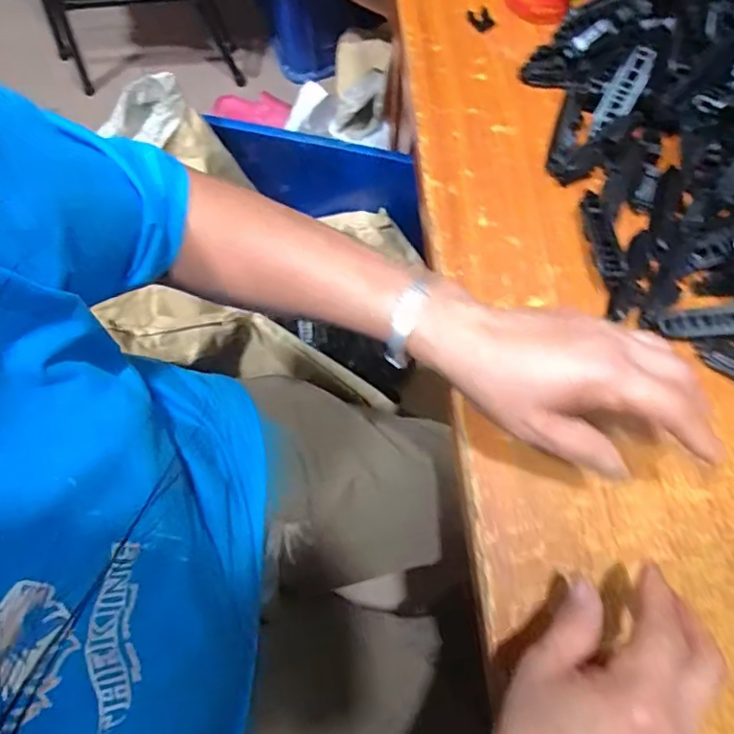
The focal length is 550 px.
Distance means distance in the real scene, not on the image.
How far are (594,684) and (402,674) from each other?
0.28m

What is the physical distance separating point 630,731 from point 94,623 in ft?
0.82

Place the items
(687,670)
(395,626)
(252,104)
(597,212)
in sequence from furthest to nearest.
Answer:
1. (252,104)
2. (395,626)
3. (597,212)
4. (687,670)

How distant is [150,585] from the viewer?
0.31 meters

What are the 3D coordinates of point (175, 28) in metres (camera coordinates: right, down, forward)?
(-0.448, -0.794, 1.226)

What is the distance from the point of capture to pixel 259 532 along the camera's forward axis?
0.46 meters

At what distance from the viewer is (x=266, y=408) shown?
0.52 metres

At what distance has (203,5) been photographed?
1.15 m

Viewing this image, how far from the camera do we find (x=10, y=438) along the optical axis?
0.23 metres

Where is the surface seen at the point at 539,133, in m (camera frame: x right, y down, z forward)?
(0.145, -0.199, 0.459)

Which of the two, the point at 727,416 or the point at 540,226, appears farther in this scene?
the point at 540,226

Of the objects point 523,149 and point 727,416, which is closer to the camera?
point 727,416

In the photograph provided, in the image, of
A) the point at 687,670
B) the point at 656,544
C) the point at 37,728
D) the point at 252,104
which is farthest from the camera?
the point at 252,104

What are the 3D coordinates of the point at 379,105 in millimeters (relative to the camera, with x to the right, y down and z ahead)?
(22, -493, 1004)

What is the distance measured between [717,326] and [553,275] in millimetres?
114

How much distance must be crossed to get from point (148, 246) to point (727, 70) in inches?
17.81

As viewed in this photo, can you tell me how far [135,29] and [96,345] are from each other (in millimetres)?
1328

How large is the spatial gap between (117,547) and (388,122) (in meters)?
0.95

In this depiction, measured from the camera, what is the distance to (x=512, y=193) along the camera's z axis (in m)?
0.44

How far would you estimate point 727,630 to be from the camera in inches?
13.94

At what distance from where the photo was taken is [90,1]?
1016 millimetres

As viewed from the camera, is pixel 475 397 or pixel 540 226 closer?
pixel 475 397

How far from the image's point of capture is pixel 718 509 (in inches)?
14.69
